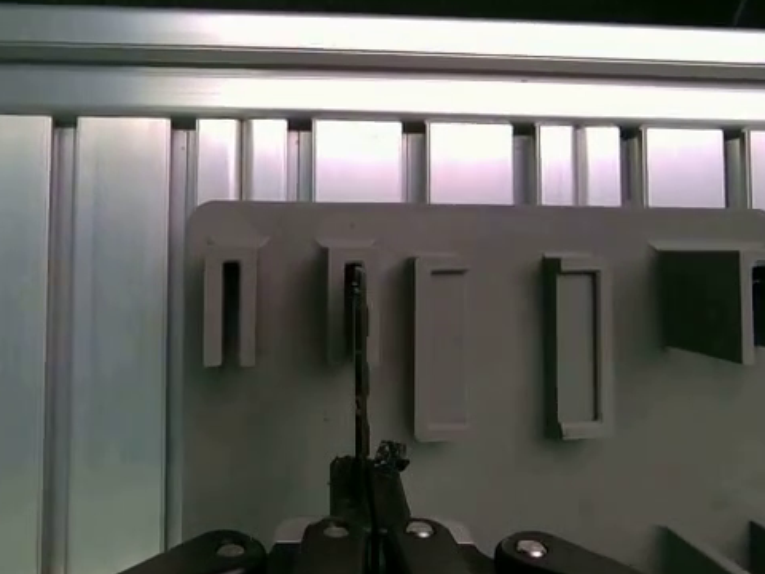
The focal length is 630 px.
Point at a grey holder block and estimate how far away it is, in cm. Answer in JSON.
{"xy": [576, 279], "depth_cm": 20.5}
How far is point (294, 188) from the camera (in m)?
0.22
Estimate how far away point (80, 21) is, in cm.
21.0
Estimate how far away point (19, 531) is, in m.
0.20
